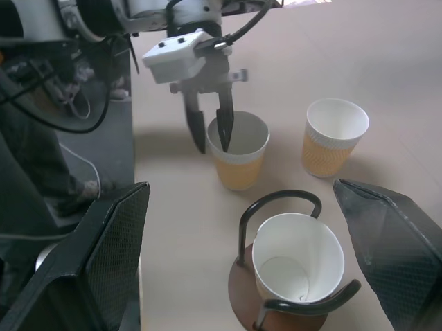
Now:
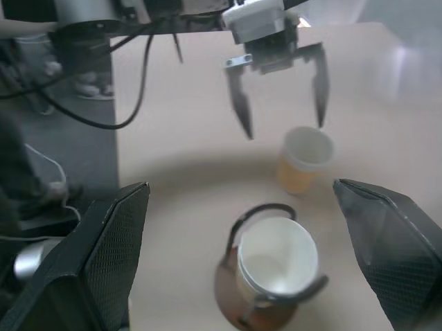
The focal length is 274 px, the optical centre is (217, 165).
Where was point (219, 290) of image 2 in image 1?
[233, 290]
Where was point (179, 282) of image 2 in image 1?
[189, 280]
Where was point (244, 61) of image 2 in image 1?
moved
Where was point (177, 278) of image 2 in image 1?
[186, 275]
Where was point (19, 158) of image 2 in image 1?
[53, 159]
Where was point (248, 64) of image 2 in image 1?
moved
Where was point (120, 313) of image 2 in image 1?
on the gripper
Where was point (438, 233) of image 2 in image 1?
on the gripper
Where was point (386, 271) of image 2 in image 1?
on the gripper
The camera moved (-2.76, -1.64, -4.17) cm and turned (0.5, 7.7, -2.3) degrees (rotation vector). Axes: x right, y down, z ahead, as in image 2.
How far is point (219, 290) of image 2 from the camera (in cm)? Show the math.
Match in image 1: (233, 290)
Lens distortion: small
With the camera's turn undone = (233, 290) rotated by (-0.5, -7.7, 2.3) degrees = (191, 293)
Disparity in x = 191 - 219 = -28 px
Pixels from centre = 191 - 217 = -26 px
Depth = (focal length · move right - pixels from centre · move ahead) / disparity = (274 · (-2.76) - (-26) · (-4.17)) / (-28) = (-756.24 - 108.42) / (-28) = -864.66 / (-28) = 30.9 cm
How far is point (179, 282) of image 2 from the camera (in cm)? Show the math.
Match in image 1: (189, 280)
Lens distortion: small
With the camera's turn undone = (189, 280) rotated by (-0.5, -7.7, 2.3) degrees = (146, 284)
Disparity in x = 146 - 179 = -33 px
Pixels from centre = 146 - 217 = -71 px
Depth = (focal length · move right - pixels from centre · move ahead) / disparity = (274 · (-2.76) - (-71) · (-4.17)) / (-33) = (-756.24 - 296.07) / (-33) = -1052.31 / (-33) = 31.9 cm
